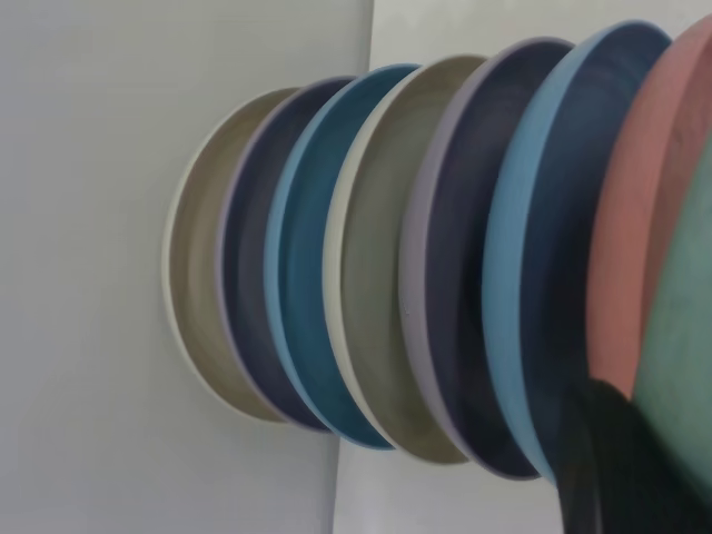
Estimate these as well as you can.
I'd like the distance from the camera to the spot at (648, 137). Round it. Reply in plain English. Along the camera's viewing axis, the spot at (648, 137) is 0.19 metres out.
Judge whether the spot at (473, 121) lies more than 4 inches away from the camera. Yes
